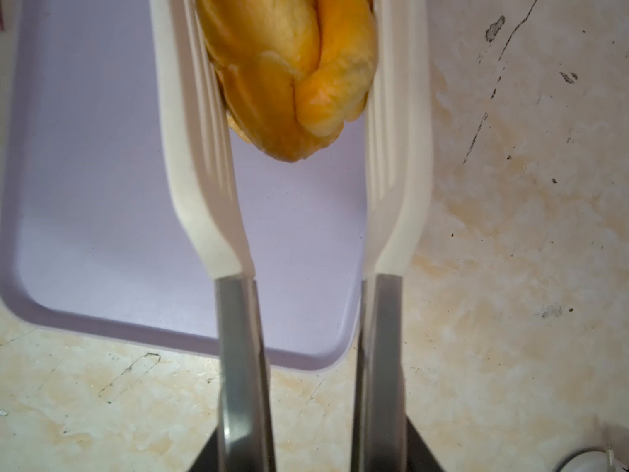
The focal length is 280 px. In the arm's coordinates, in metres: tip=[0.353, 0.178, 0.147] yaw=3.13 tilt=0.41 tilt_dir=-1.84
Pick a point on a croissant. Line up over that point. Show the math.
Croissant: at (293, 52)
Where the gripper would land: (288, 296)
Offset right in the picture ≈ -0.004 m
Offset up in the picture ≈ 0.102 m
Picture right, in the arm's axes = (cos(yaw), sin(yaw)) = (cos(3.13), sin(3.13)) = (-1.000, 0.012)
Picture up, in the arm's axes = (-sin(yaw), cos(yaw)) = (-0.012, -1.000)
Move = offset right * picture right + offset up * picture up = -0.004 * (-1.000, 0.012) + 0.102 * (-0.012, -1.000) = (0.003, -0.102) m
New position = tip + move = (0.353, 0.178) + (0.003, -0.102) = (0.356, 0.076) m
Length of the move = sqrt(0.003^2 + (-0.102)^2) = 0.102 m
Lined up already (within 0.02 m)? 0.102 >= 0.02, so no
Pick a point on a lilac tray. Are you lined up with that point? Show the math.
Lilac tray: at (100, 270)
Where the gripper would land: (288, 296)
Offset right in the picture ≈ -0.143 m
Offset up in the picture ≈ 0.021 m
Picture right, in the arm's axes = (cos(yaw), sin(yaw)) = (cos(3.13), sin(3.13)) = (-1.000, 0.012)
Picture up, in the arm's axes = (-sin(yaw), cos(yaw)) = (-0.012, -1.000)
Move = offset right * picture right + offset up * picture up = -0.143 * (-1.000, 0.012) + 0.021 * (-0.012, -1.000) = (0.143, -0.023) m
New position = tip + move = (0.353, 0.178) + (0.143, -0.023) = (0.496, 0.155) m
Length of the move = sqrt(0.143^2 + (-0.023)^2) = 0.145 m
Lined up (within 0.02 m)? 0.145 >= 0.02, so no
